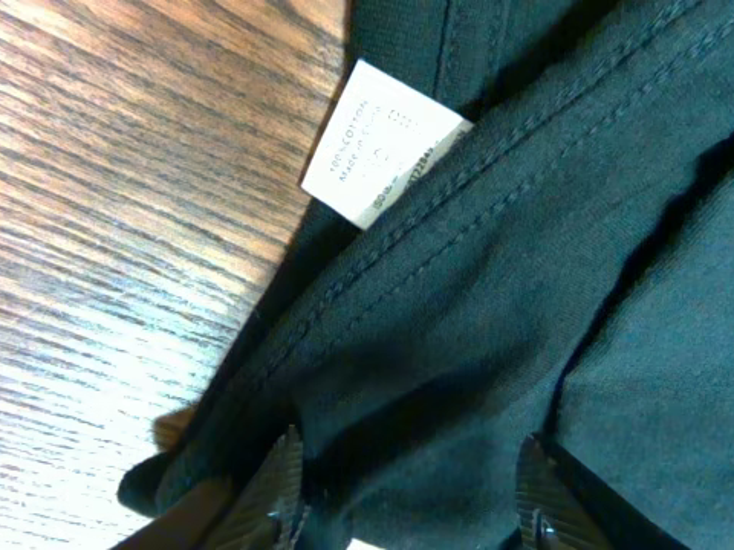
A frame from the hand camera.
In the wrist cam view, is the black fabric at pixel (x=617, y=289) up or down from where the gripper points, and by how much? Report lengths in inches. Answer: Target offset 0.8 inches up.
For alignment with the black fabric at pixel (x=617, y=289), is a left correction of the hand required? Answer: No
In the gripper frame, where vertically is the white label at pixel (x=392, y=132) compared with the gripper's line of pointing? Report lengths in inches. Answer: Shift 2.2 inches up to line up.
Give me the side offset to the white label at pixel (x=392, y=132), measured from the fingertips. Report lengths in inches. Answer: Should be 0.1 inches to the left.
Distance the end effector must still advance to come level with the black fabric at pixel (x=617, y=289)? Report lengths in inches. Answer: About 1.1 inches.
